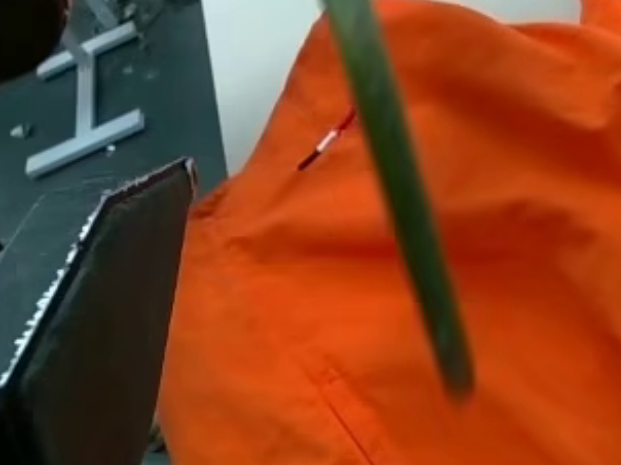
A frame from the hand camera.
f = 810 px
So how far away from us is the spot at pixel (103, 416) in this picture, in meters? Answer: 0.074
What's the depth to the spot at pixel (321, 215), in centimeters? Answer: 32.4
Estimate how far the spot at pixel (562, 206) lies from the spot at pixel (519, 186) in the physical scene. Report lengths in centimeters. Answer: 1.9
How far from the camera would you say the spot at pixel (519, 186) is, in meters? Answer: 0.284
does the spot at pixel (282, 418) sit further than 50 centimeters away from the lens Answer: no
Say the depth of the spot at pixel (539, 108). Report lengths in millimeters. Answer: 289
